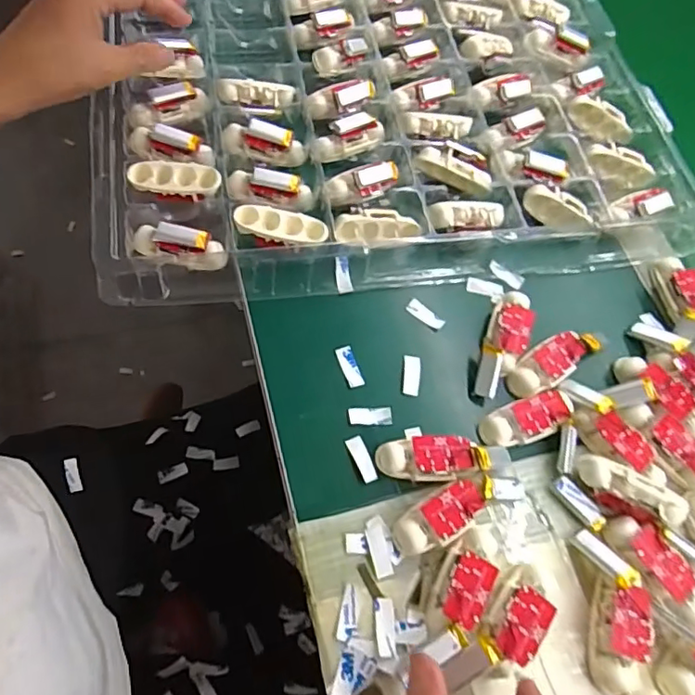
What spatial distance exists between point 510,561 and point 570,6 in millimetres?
500

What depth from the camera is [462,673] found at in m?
0.316

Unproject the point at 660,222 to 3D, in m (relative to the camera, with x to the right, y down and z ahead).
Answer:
(0.228, -0.095, 0.428)

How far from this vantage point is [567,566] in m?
0.355

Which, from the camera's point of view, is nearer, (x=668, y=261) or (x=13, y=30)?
(x=13, y=30)

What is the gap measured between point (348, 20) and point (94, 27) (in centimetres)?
23.2

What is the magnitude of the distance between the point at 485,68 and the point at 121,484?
0.479 metres

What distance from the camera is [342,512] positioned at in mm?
342

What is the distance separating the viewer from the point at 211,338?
1.139 m

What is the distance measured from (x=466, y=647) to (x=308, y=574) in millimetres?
87

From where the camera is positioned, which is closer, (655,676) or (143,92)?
(655,676)

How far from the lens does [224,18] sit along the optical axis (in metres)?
0.473

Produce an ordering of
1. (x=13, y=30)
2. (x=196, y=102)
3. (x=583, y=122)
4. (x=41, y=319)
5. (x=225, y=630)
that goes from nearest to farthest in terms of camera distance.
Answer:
(x=13, y=30)
(x=196, y=102)
(x=583, y=122)
(x=225, y=630)
(x=41, y=319)

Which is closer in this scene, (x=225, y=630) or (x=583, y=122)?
(x=583, y=122)

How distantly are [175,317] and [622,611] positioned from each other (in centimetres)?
97.8

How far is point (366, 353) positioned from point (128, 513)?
0.251 m

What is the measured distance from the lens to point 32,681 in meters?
0.317

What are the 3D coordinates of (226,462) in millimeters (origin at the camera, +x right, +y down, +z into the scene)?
(-116, 106, 524)

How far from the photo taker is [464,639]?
0.310 meters

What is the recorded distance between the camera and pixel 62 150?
48.37 inches

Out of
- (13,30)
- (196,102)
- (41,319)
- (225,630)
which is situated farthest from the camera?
(41,319)

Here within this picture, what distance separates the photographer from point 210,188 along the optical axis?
0.369 m

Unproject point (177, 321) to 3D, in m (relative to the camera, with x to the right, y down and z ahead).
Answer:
(-0.365, -0.058, 1.141)
